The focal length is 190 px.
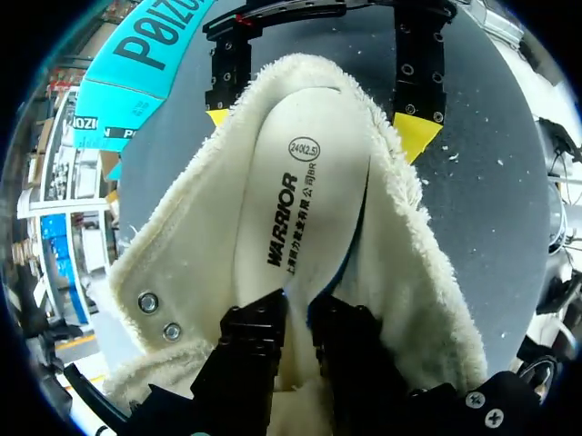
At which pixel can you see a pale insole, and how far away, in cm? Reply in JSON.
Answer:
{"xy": [300, 182], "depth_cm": 8.6}

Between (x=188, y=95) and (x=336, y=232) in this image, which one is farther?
(x=188, y=95)

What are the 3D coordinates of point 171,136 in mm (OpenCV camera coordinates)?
(-153, -106, 183)

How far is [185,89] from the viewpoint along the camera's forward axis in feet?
0.57

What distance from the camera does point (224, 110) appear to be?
0.08m

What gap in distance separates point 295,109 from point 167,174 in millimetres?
185

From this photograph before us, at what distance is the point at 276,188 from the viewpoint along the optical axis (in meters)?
0.09

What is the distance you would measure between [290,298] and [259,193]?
5.5cm

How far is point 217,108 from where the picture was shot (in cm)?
8.0

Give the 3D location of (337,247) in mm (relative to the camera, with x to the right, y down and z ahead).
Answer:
(19, 11, 86)

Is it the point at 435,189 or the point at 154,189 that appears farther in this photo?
the point at 154,189

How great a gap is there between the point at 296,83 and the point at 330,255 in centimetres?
8.5

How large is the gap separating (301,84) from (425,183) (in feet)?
0.27

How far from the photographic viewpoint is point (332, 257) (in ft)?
0.29

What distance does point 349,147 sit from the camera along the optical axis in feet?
0.25

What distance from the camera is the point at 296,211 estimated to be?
89mm

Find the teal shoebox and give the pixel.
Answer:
(136, 73)

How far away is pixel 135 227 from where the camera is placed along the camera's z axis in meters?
0.25

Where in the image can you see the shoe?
[182,272]

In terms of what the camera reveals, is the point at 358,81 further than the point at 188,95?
No
